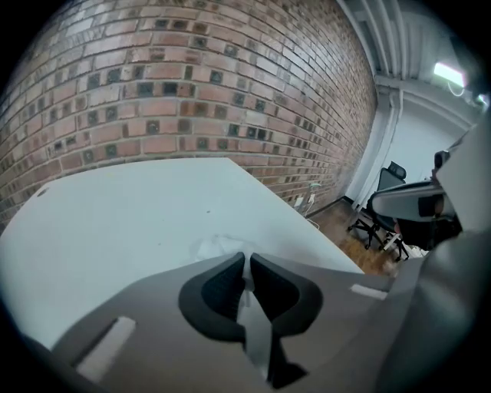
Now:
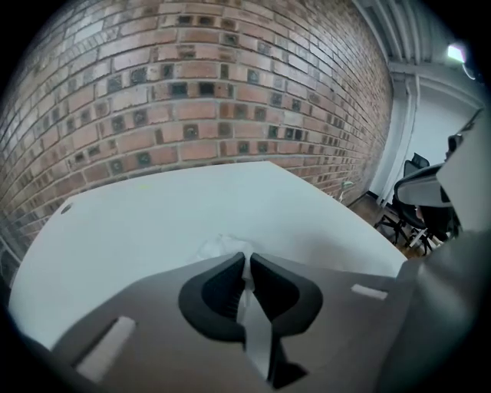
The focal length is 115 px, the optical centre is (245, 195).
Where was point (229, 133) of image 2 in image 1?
[188, 130]
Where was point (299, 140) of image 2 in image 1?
[263, 139]
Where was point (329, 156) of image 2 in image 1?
[297, 157]
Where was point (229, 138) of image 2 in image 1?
[188, 134]
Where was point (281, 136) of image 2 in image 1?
[243, 134]
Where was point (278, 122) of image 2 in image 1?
[239, 121]
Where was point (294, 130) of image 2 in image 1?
[256, 129]
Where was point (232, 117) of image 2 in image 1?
[192, 115]
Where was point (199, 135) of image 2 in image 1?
[159, 130]
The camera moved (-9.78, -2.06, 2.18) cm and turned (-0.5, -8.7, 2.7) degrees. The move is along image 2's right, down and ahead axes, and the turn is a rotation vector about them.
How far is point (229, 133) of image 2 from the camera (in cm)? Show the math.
Match in image 1: (188, 130)
Lens distortion: too large to triangulate
Depth by eye ≈ 34.0 cm
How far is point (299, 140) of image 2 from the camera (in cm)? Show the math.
Match in image 1: (263, 139)
Lens distortion: too large to triangulate
Depth by eye ≈ 46.0 cm
